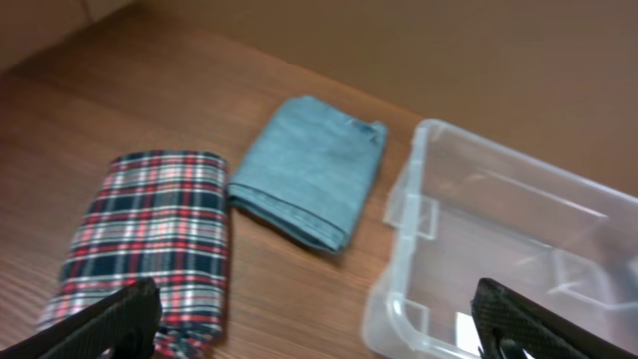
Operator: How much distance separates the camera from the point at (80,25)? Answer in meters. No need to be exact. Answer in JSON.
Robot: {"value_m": 0.56}
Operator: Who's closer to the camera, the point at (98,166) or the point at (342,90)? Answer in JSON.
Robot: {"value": "point at (98,166)"}
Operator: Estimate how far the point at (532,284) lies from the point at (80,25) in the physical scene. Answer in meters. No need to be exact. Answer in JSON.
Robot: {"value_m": 0.84}
